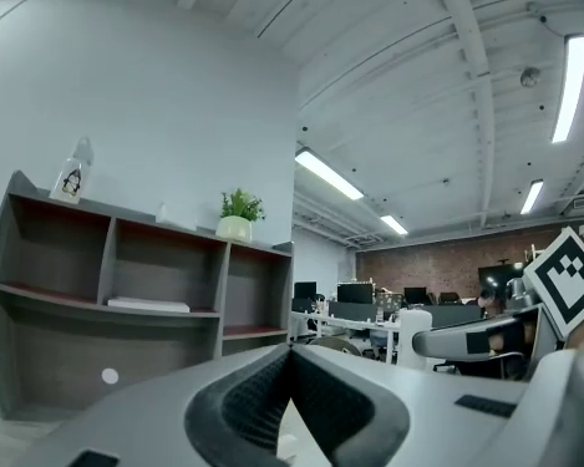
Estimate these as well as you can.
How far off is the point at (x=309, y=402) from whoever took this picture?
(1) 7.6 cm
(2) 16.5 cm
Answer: 1
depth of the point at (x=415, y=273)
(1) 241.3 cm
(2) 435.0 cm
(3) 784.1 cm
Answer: 2
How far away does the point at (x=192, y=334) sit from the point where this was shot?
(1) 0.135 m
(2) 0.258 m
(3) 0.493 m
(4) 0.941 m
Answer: 3
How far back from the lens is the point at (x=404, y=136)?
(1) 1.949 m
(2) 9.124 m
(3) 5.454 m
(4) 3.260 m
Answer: 1
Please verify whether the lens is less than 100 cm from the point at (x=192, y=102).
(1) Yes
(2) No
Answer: 1
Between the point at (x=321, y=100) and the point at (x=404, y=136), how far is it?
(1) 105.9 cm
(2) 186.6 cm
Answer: 1
